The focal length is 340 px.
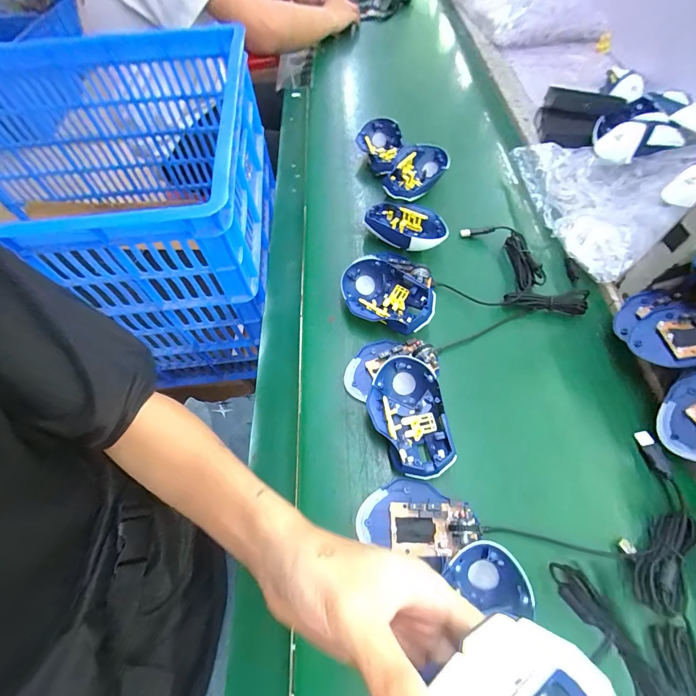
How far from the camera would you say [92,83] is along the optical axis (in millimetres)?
602

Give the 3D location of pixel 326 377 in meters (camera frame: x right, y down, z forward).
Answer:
(-0.026, 0.035, 0.409)

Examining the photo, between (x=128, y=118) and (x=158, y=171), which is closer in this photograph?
(x=128, y=118)

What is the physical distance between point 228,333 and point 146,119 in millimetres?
465

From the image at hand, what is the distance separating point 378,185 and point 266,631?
58.4cm

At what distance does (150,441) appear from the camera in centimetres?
28.6

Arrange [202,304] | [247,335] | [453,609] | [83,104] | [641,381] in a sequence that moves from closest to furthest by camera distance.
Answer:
[453,609], [641,381], [202,304], [247,335], [83,104]

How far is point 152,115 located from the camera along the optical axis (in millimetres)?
651

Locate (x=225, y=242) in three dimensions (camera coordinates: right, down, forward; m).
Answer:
(-0.141, -0.122, 0.398)

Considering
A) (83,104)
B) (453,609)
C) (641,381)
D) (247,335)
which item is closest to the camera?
(453,609)

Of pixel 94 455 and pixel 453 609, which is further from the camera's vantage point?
pixel 94 455

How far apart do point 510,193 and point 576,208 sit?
98 mm

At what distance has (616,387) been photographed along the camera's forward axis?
407mm

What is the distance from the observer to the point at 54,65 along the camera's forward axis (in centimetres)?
57.9

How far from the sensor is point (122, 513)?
315 mm

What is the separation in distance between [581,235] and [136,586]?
25.02 inches

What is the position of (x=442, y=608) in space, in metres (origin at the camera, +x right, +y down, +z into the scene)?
(0.047, 0.130, 0.171)

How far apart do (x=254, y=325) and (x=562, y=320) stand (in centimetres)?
43.2

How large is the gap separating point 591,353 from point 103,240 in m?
0.580

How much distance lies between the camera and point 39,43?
559 millimetres

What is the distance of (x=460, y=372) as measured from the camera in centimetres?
46.2

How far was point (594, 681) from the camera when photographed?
0.134 meters

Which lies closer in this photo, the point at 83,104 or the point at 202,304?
the point at 202,304
